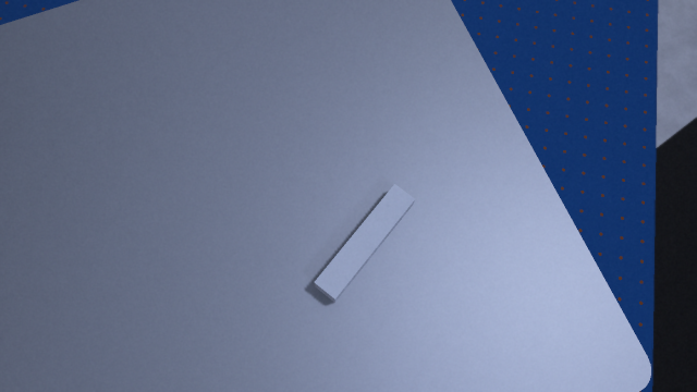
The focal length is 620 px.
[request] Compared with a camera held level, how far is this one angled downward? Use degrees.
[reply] 71
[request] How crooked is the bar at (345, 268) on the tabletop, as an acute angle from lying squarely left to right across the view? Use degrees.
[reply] 52
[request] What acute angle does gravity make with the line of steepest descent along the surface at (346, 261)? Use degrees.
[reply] 90
